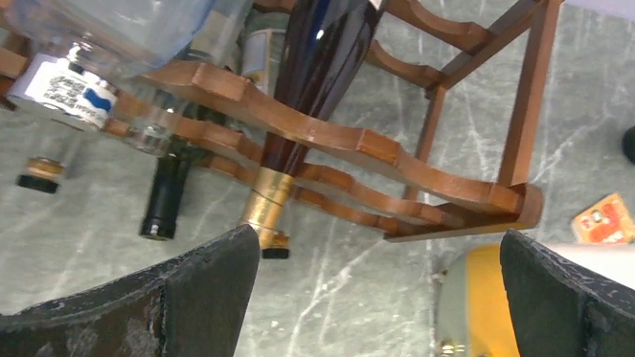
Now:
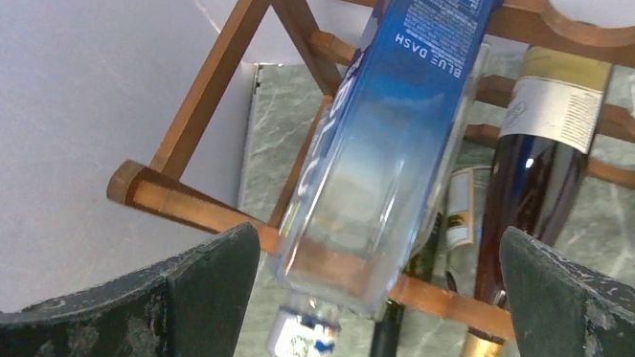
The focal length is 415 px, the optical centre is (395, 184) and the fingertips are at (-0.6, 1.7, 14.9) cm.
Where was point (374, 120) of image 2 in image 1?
out of view
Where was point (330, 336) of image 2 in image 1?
[108, 91]
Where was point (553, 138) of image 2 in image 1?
out of view
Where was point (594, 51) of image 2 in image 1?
out of view
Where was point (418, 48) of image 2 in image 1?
out of view
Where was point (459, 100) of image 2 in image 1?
out of view
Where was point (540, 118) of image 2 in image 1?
out of view
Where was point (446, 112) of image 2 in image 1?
out of view
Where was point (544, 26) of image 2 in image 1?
out of view
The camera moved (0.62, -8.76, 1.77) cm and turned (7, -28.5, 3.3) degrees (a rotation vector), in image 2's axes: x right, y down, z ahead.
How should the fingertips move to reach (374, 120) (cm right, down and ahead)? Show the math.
Same point in image 1: out of view, so can't triangulate
Depth: about 21.4 cm
Right of the camera = (x - centre x) * depth / focal length = (374 - 395) * 21.4 / 415 = -1.1 cm
Down from the camera = (y - centre y) * depth / focal length = (120 - 184) * 21.4 / 415 = -3.3 cm
Offset = (right, down, depth) - fingertips = (-1.1, -3.3, 21.4) - (-0.6, 1.7, 14.9) = (-0.5, -5.0, 6.5) cm
Between the fingers? no
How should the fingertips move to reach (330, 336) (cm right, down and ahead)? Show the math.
Same point in image 1: (108, 91)
Lens distortion: small
With the camera's turn undone = (108, 91) rotated by (-7, 28.5, -3.3) degrees = (350, 164)
Parallax in y = 164 - 336 = -172 px
Pixels from centre = 164 - 184 = -20 px
Depth = (focal length * move down - pixels from centre * move ahead) / parallax = (415 * (-8.76) - (-20) * 1.77) / (-172) = (-3635.4 - (-35.4)) / (-172) = -3600 / (-172) = 20.9 cm
Right of the camera = (x - centre x) * depth / focal length = (330 - 395) * 20.9 / 415 = -3.3 cm
Down from the camera = (y - centre y) * depth / focal length = (336 - 184) * 20.9 / 415 = 7.7 cm
Offset = (right, down, depth) - fingertips = (-3.3, 7.7, 20.9) - (-0.6, 1.7, 14.9) = (-2.7, 6.0, 6.0) cm
Between the fingers? no
